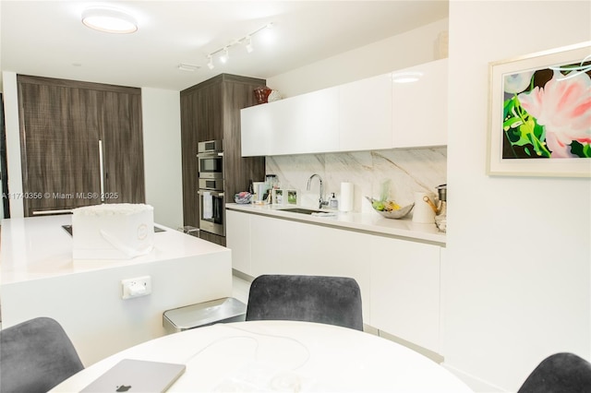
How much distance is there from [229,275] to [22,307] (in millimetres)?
962

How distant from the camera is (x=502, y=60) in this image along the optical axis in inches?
77.4

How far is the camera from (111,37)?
3.26m

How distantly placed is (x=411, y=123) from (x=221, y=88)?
2613mm

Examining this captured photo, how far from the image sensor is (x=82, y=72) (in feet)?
14.5

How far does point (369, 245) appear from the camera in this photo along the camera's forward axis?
9.20 feet

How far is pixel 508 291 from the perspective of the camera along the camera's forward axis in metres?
2.02

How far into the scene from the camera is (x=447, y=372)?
42.2 inches

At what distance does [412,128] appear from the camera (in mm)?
2719

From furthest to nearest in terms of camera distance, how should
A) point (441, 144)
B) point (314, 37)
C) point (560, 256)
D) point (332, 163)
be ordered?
1. point (332, 163)
2. point (314, 37)
3. point (441, 144)
4. point (560, 256)

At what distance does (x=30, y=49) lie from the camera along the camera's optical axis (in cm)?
357

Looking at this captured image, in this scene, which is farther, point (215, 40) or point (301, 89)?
point (301, 89)

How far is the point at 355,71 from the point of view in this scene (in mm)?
3641

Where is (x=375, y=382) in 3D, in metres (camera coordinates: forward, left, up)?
(1.02, -0.22, -0.51)

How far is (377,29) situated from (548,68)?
62.9 inches

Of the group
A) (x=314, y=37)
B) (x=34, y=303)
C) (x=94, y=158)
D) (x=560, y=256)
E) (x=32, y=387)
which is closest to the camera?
(x=32, y=387)

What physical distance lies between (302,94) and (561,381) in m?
3.57

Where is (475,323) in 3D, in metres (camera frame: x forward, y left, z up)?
(2.17, -1.05, -0.74)

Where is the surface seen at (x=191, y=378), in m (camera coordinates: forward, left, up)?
(1.03, 0.29, -0.51)

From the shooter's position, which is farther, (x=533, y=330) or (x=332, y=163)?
(x=332, y=163)

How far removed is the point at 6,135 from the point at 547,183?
5415 millimetres

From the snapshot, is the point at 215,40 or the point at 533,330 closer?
the point at 533,330

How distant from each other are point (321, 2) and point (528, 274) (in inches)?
84.3
